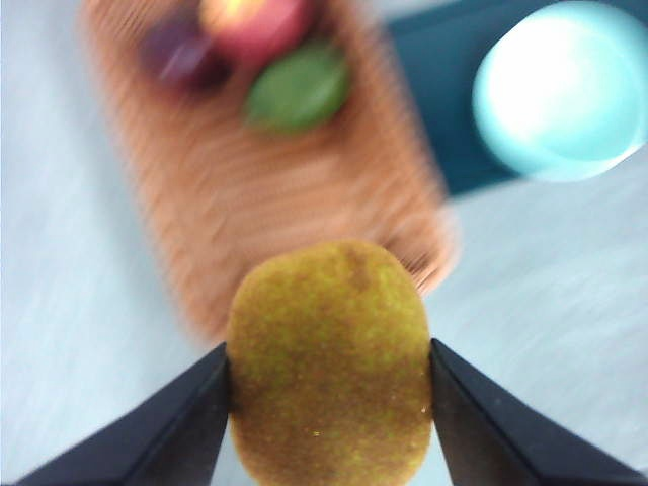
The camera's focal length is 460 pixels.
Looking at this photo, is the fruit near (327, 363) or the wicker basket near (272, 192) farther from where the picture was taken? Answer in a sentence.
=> Of the fruit near (327, 363) and the wicker basket near (272, 192), the more distant from the viewpoint is the wicker basket.
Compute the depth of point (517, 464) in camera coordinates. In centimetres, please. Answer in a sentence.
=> The camera sees point (517, 464) at a depth of 7.3 cm.
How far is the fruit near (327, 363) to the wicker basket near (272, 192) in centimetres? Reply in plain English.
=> Straight-line distance, the fruit near (327, 363) to the wicker basket near (272, 192): 27.4 cm.
